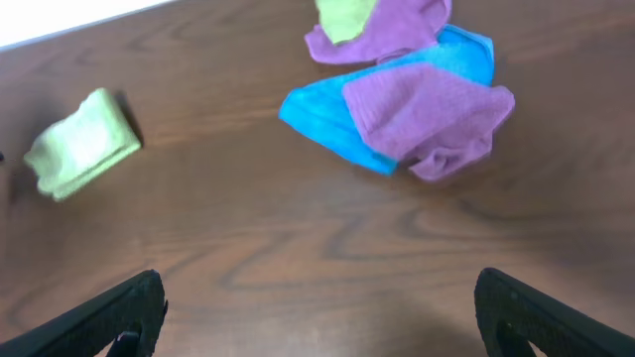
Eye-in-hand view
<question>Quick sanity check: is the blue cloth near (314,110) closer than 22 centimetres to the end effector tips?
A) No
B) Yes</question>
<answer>A) No</answer>
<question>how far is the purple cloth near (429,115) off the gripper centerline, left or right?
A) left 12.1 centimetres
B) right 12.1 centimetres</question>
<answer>B) right 12.1 centimetres</answer>
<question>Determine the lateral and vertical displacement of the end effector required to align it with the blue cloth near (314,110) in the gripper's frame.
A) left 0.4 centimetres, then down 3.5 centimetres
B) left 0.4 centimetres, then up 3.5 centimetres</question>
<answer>A) left 0.4 centimetres, then down 3.5 centimetres</answer>
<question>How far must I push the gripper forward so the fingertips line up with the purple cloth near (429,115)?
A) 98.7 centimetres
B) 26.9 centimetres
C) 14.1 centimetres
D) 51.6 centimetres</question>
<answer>B) 26.9 centimetres</answer>
